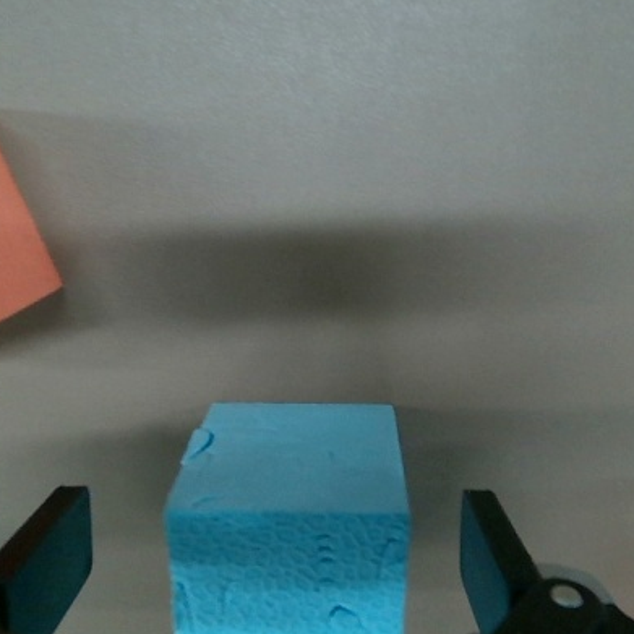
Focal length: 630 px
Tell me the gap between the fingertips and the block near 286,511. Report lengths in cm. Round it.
2 centimeters

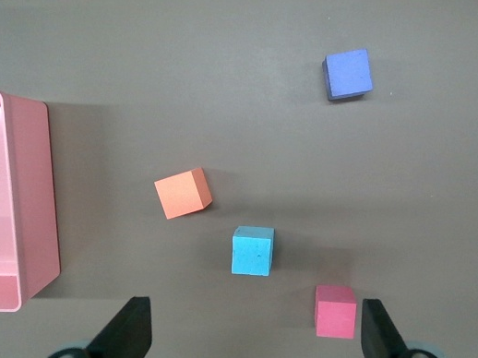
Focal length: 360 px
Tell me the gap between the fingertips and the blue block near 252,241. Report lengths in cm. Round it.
38 centimeters

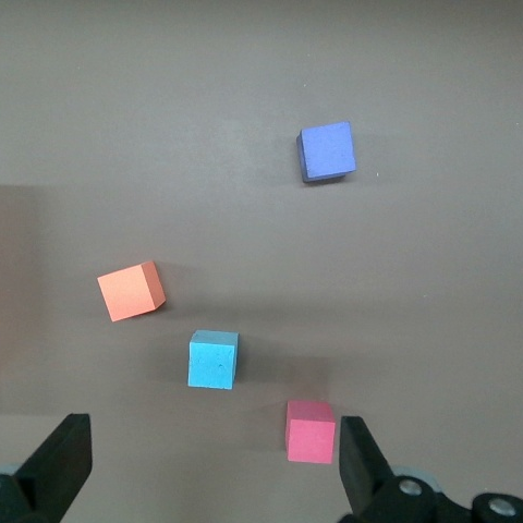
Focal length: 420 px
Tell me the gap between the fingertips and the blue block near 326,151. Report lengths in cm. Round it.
41 centimeters

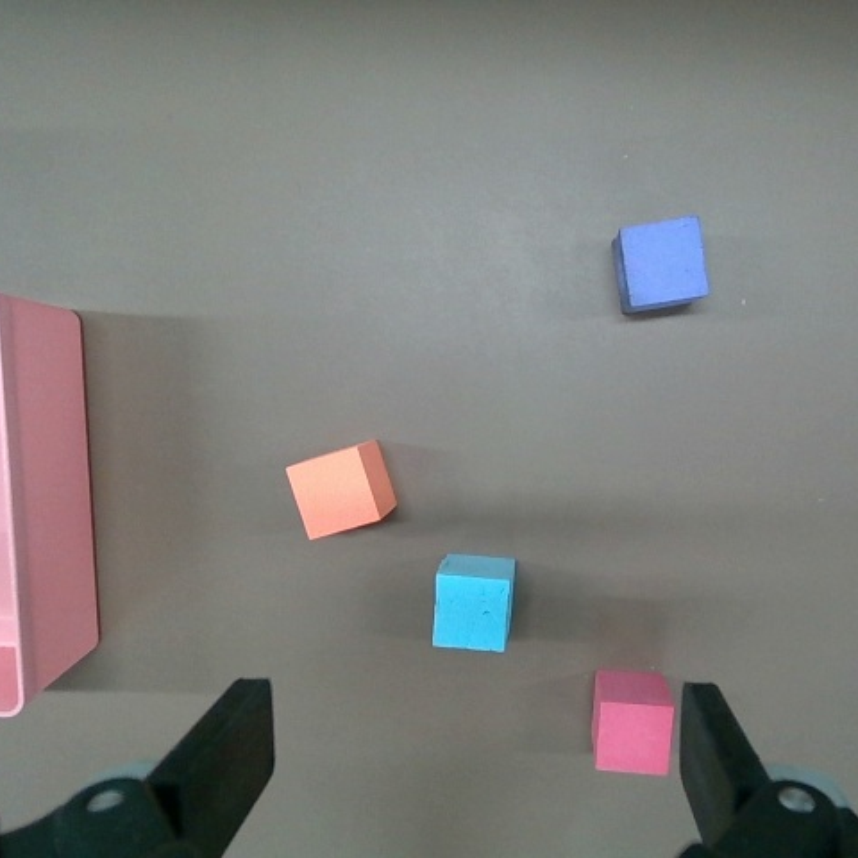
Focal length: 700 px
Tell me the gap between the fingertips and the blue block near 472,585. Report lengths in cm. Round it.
38 centimeters

